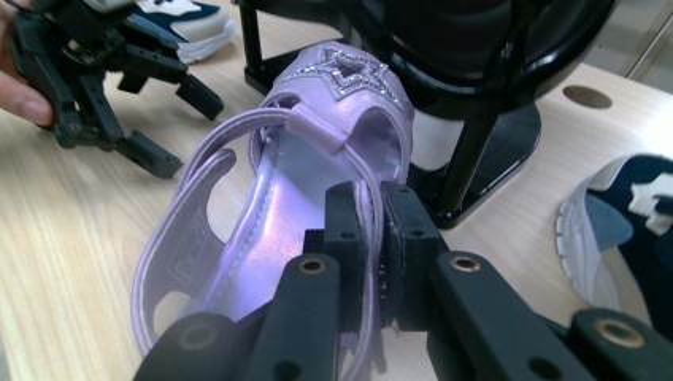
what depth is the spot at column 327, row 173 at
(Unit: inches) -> 5.2 inches.
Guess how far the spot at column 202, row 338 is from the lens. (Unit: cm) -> 5.5 centimeters.
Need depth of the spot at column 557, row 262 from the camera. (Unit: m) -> 0.224 meters.
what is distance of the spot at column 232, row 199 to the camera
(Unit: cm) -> 25.1 centimeters.
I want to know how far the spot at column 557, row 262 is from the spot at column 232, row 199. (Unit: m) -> 0.225 meters.
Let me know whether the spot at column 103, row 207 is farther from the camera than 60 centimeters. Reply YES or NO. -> NO.
